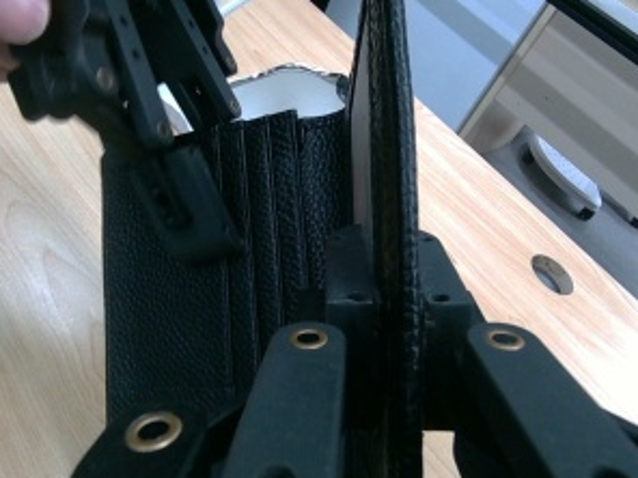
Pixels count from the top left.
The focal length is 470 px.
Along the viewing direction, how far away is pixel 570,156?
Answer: about 1.285 m
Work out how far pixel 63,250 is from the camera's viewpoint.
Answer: about 0.285 m
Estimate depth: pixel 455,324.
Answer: about 0.076 m
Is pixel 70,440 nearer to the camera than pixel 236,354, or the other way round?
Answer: pixel 236,354
